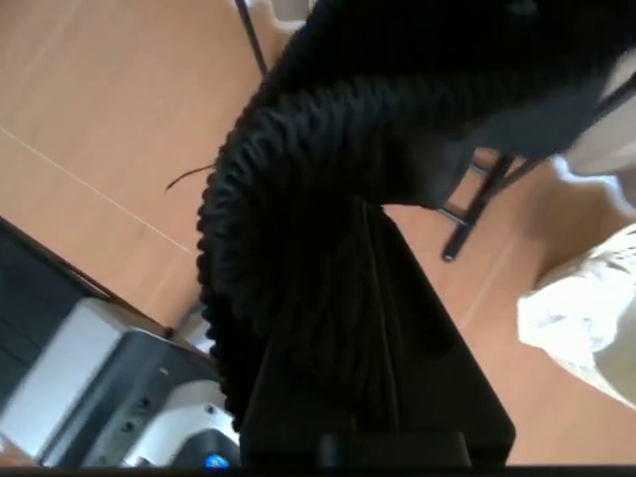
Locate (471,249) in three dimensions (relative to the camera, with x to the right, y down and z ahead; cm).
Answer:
(43.7, 3.2, 122.0)

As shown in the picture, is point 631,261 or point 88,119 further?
point 88,119

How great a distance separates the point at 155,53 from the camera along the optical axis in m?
1.374

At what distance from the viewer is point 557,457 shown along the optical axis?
1.153 metres

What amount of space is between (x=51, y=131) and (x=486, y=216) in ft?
4.515

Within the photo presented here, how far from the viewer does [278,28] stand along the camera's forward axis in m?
1.371

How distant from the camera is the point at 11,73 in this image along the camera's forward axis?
4.535 feet

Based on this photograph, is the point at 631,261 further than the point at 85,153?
No

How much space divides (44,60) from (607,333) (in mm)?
1770

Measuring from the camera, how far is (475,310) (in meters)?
1.198

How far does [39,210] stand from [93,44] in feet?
1.865

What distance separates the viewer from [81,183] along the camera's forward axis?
4.382 feet

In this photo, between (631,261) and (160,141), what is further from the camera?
(160,141)

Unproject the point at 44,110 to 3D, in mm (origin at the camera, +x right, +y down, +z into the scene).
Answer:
(-883, -413, 1364)

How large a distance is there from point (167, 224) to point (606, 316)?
116.3cm

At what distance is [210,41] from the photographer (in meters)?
1.367

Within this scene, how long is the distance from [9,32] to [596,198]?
1.916 meters

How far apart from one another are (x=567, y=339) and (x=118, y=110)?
54.70 inches

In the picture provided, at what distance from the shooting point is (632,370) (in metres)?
1.083

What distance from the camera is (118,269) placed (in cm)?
129.4

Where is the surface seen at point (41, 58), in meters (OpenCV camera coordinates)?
(-0.908, -0.591, 1.387)
